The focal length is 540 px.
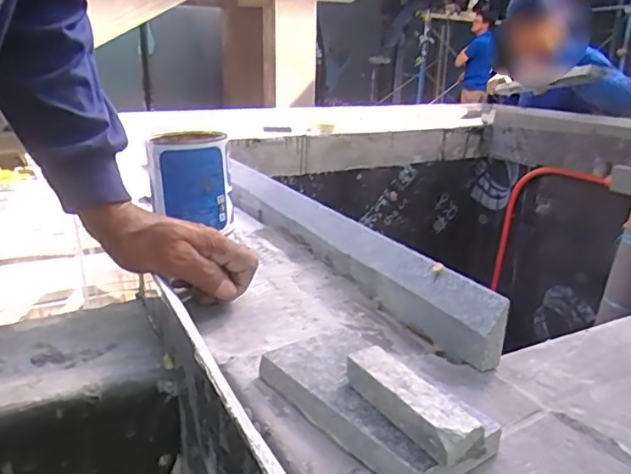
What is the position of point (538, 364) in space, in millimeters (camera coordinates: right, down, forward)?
(169, 97, 410)

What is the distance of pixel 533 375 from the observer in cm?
39.8

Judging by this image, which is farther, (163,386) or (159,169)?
(159,169)

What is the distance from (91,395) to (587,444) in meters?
0.32

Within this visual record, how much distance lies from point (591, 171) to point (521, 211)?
11.52 inches

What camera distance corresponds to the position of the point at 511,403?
0.36 meters

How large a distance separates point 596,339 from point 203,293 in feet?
1.12

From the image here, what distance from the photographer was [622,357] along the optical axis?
0.43m

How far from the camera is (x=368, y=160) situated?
5.645 ft

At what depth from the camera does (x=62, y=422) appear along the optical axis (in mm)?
366

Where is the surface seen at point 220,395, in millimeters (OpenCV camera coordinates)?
(-51, 84, 287)

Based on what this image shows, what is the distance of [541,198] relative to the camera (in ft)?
5.73

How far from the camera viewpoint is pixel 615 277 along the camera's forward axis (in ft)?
4.56

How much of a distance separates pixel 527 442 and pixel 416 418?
0.09 m

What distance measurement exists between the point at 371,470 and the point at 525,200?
5.524ft

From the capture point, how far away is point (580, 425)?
341mm

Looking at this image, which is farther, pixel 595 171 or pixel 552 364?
pixel 595 171

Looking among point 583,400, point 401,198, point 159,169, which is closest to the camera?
point 583,400

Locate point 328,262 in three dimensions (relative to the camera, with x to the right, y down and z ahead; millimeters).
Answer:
(14, 28, 593)

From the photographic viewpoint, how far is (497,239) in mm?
1899

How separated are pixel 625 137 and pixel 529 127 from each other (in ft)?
1.00

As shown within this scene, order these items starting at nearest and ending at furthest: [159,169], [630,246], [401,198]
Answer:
[159,169] → [630,246] → [401,198]

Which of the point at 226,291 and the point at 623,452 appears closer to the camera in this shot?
the point at 623,452
